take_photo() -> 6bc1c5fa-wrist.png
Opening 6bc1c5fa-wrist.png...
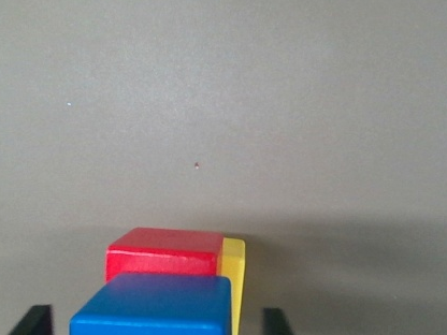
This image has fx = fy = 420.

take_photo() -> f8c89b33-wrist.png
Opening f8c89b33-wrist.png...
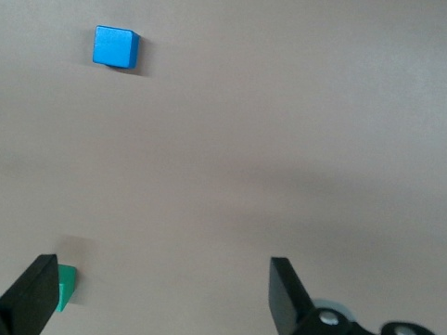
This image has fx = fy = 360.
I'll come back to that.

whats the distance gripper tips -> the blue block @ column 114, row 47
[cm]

The straight-line distance between the gripper tips and the blue block @ column 114, row 47 is 37 cm.

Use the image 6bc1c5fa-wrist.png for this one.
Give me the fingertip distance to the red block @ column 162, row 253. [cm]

The distance separating the red block @ column 162, row 253 from the fingertips is 3 cm.

